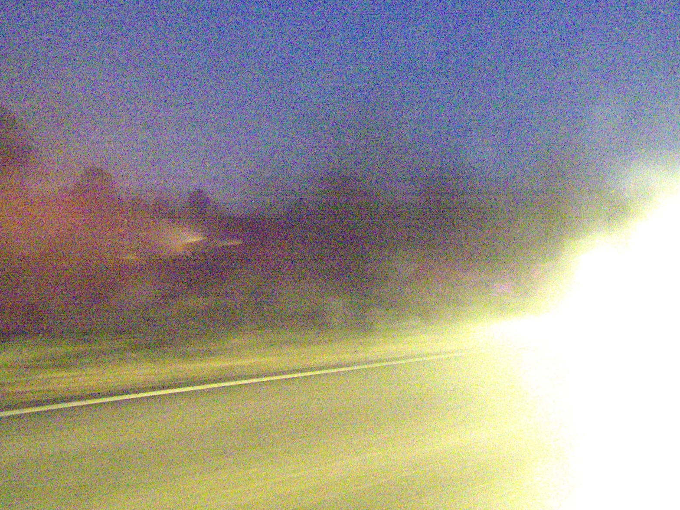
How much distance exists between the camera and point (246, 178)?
9.70 meters

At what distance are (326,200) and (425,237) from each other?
292 cm

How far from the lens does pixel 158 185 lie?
27.8 ft

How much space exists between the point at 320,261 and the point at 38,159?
18.2ft

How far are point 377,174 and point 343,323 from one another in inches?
159

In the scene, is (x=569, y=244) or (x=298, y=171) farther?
(x=569, y=244)

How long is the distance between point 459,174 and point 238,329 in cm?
844

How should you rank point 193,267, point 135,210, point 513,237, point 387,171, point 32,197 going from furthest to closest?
point 513,237
point 387,171
point 193,267
point 135,210
point 32,197

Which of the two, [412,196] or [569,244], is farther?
[569,244]

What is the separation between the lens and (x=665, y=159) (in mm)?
17781

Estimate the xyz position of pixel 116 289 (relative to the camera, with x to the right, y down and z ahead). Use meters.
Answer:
(-4.20, 0.63, 8.40)

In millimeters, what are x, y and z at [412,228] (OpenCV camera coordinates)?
(1934, -667, 11213)

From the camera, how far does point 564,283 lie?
14.0m

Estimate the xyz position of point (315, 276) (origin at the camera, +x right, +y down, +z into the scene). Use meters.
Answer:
(-0.56, 0.49, 10.28)

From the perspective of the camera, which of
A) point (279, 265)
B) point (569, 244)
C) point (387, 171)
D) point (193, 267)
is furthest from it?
point (569, 244)

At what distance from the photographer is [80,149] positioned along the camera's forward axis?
7.82m

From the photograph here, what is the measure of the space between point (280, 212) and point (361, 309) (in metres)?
2.90

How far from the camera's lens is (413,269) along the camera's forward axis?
11.0 metres

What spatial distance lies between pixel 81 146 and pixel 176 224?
2.00 m

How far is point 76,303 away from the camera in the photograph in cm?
786

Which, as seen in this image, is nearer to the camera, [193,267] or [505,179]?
[193,267]

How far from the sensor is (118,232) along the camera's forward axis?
333 inches

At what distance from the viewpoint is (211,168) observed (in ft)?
27.8
